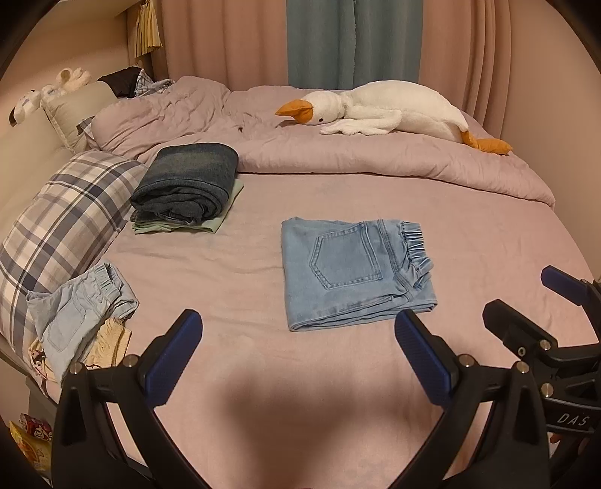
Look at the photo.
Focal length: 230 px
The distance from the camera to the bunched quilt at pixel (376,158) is 53 cm.
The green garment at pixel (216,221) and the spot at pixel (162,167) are 18 cm apart.
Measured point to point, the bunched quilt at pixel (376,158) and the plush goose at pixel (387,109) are 24 cm apart.
